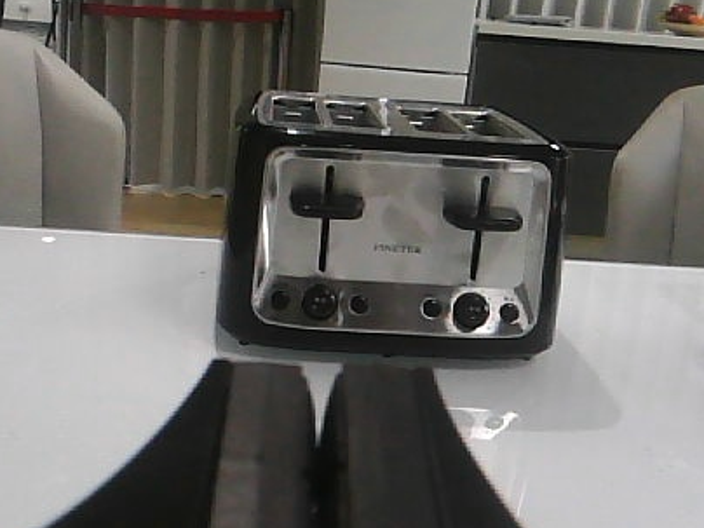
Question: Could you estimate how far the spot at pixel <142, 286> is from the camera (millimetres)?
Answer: 779 millimetres

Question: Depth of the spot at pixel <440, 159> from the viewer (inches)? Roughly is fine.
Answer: 24 inches

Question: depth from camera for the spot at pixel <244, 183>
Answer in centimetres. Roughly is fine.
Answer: 63 centimetres

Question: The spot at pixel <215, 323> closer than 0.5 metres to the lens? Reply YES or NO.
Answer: NO

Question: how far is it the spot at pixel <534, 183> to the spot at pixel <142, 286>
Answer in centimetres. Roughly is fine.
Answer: 37 centimetres

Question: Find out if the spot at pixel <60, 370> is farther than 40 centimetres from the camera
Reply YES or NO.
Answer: YES

